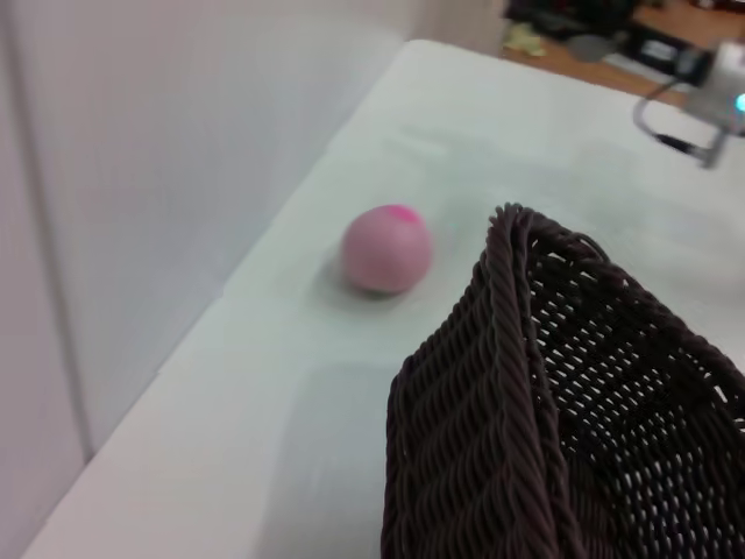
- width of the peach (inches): 2.6
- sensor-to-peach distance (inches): 18.8
